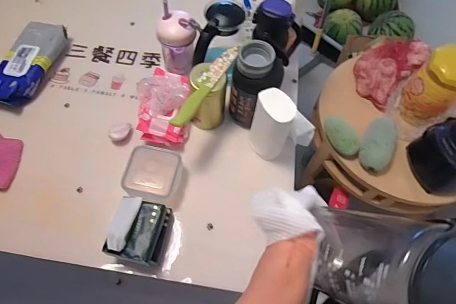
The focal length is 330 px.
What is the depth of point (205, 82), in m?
0.666
